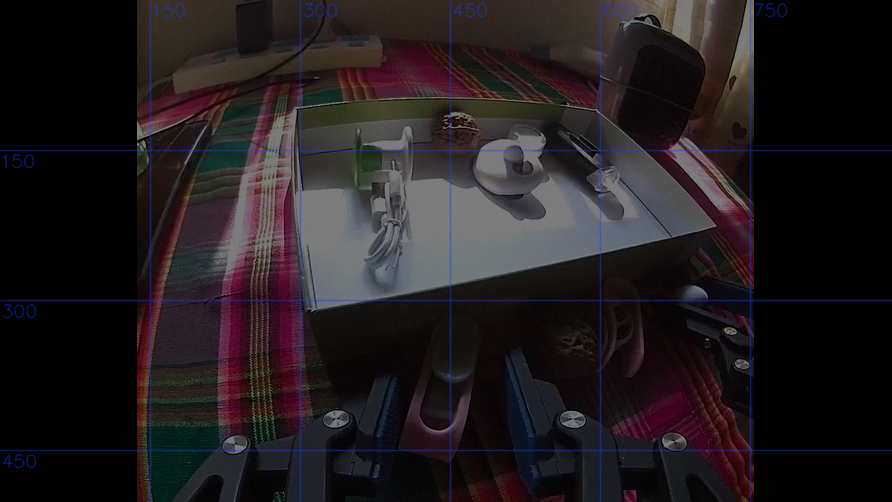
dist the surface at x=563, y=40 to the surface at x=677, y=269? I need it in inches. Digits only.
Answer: 20.0
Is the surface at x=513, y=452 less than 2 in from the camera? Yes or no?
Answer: No
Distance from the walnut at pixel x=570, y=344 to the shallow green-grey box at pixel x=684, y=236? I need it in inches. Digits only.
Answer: 4.2
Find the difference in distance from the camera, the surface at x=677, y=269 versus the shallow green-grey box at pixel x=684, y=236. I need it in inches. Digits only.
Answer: 1.3
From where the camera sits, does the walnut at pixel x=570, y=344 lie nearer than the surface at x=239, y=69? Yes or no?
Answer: Yes
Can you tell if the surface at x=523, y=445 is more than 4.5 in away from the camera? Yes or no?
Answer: No
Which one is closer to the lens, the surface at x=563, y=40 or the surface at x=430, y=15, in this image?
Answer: surface at x=430, y=15
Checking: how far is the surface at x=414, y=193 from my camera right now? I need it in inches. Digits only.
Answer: 7.6
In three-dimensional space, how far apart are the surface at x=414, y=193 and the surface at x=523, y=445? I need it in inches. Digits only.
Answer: 5.8
